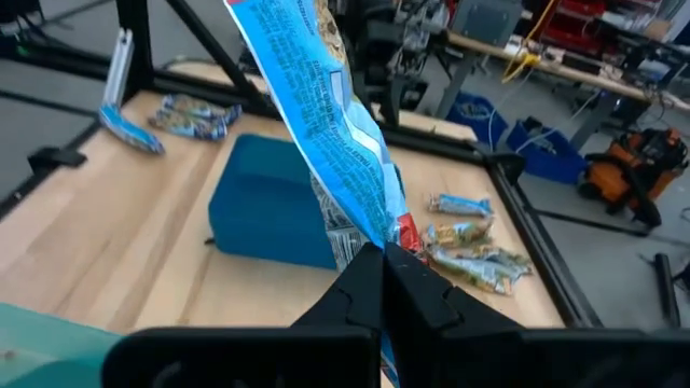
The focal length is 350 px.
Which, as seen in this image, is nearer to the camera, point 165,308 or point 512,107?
point 165,308

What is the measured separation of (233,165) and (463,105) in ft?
9.215

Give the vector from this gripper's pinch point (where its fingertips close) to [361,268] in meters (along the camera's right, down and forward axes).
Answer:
(-0.007, -0.001, -0.025)

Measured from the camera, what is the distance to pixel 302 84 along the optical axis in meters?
0.096

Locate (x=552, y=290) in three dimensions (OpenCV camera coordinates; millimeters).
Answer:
(310, 141, 520)

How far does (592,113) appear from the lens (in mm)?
2798

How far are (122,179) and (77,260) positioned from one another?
0.138 metres

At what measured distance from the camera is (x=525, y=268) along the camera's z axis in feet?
1.773

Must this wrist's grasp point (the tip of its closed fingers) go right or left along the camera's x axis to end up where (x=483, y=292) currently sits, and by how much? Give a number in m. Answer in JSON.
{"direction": "right", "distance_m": 0.183}

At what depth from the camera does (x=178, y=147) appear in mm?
555

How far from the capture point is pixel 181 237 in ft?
1.411

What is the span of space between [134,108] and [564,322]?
75.6 centimetres

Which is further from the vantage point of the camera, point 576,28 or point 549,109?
point 576,28

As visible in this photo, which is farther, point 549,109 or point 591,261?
point 549,109

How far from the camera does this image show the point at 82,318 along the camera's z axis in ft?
1.091

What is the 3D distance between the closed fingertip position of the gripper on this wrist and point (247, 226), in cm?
30.3

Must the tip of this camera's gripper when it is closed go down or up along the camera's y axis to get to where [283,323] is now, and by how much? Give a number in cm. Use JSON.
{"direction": "down", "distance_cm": 12.0}

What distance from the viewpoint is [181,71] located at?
709 mm

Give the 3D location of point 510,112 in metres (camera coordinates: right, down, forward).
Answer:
(1.498, -0.769, 3.171)

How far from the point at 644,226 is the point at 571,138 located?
0.881 m

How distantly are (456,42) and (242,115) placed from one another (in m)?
1.809

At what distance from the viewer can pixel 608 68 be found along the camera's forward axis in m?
2.553

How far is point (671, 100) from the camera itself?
2.471 metres

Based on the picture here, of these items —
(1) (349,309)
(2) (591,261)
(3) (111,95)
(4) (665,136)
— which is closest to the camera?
(1) (349,309)

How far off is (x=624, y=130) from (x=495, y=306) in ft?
11.588

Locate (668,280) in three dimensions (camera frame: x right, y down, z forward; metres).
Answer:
(1.898, 0.494, 2.036)

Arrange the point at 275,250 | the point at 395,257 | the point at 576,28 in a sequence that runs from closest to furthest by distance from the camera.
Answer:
the point at 395,257 → the point at 275,250 → the point at 576,28
